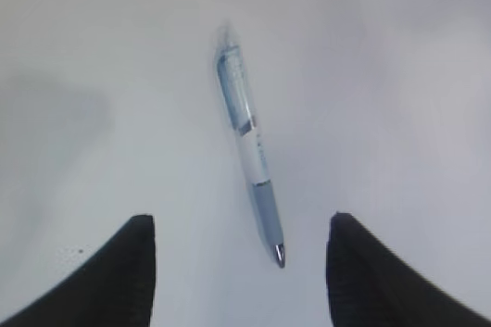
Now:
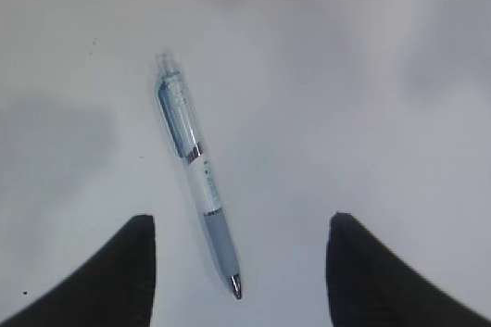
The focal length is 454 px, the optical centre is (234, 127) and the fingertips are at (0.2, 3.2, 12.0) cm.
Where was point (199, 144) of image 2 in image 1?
[253, 117]
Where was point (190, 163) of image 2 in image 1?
[243, 135]
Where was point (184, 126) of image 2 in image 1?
[240, 99]
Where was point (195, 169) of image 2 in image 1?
[248, 141]
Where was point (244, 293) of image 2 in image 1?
[286, 263]
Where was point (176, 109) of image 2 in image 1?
[233, 83]
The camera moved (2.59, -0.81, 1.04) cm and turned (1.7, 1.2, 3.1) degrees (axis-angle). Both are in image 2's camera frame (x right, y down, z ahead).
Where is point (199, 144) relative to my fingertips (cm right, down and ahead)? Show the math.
In image 1: (253, 117)
Lens distortion: small
With the camera's turn undone = (253, 117) rotated by (-1.7, -1.2, -3.1) degrees = (243, 130)
Disparity in x = 243 - 199 = 44 px
Pixels from centre = 243 - 234 = 9 px
Depth = (focal length · move right - pixels from centre · move ahead) / disparity = (454 · 2.59 - 9 · 1.04) / 44 = (1175.86 - 9.36) / 44 = 1166.5 / 44 = 26.5 cm
Right of the camera = (x - centre x) · depth / focal length = (199 - 234) · 26.5 / 454 = -2.0 cm
Down from the camera = (y - centre y) · depth / focal length = (144 - 127) · 26.5 / 454 = 1.0 cm
From the fingertips = (right, down, depth) - fingertips = (-2.0, 1.0, 26.5) - (0.2, 3.2, 12.0) = (-2.2, -2.2, 14.5) cm
Between the fingers? no
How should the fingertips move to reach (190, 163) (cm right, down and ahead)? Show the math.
In image 1: (243, 135)
Lens distortion: small
With the camera's turn undone = (243, 135) rotated by (-1.7, -1.2, -3.1) degrees = (234, 148)
Disparity in x = 234 - 190 = 44 px
Pixels from centre = 234 - 234 = 0 px
Depth = (focal length · move right - pixels from centre · move ahead) / disparity = (454 · 2.59 - 0 · 1.04) / 44 = (1175.86 - 0) / 44 = 1175.86 / 44 = 26.7 cm
Right of the camera = (x - centre x) · depth / focal length = (190 - 234) · 26.7 / 454 = -2.6 cm
Down from the camera = (y - centre y) · depth / focal length = (163 - 127) · 26.7 / 454 = 2.1 cm
From the fingertips = (right, down, depth) - fingertips = (-2.6, 2.1, 26.7) - (0.2, 3.2, 12.0) = (-2.8, -1.1, 14.7) cm
Between the fingers? no
